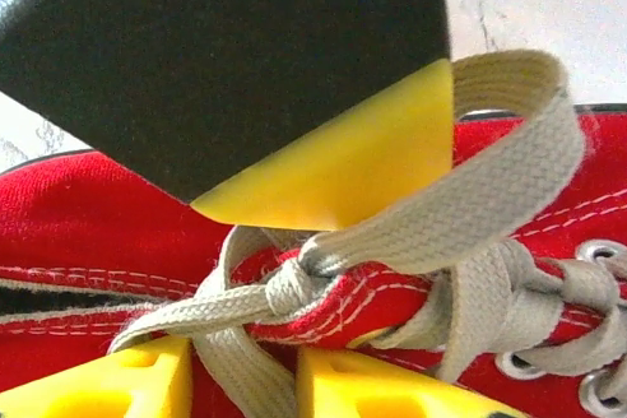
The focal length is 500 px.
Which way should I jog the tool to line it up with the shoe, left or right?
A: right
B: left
B
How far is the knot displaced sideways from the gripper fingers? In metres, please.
0.006 m right.
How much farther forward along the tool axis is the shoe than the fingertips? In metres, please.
0.009 m.
